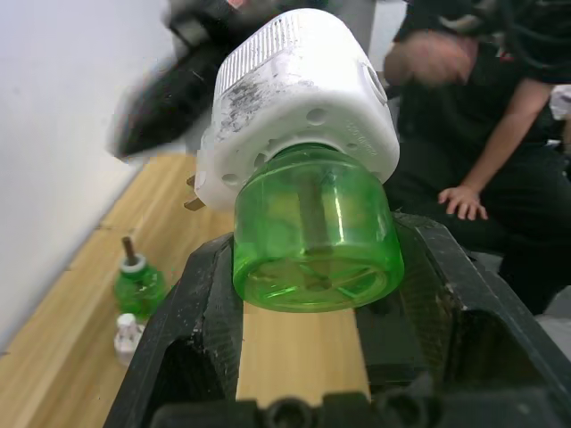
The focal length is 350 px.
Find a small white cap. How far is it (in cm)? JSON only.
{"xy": [128, 334], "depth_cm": 27.8}
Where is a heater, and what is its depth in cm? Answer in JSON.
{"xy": [299, 97], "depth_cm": 8.7}
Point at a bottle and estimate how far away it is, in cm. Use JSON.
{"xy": [312, 237], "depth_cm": 7.5}
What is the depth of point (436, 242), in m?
0.07
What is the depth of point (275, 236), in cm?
7.7
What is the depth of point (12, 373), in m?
0.26
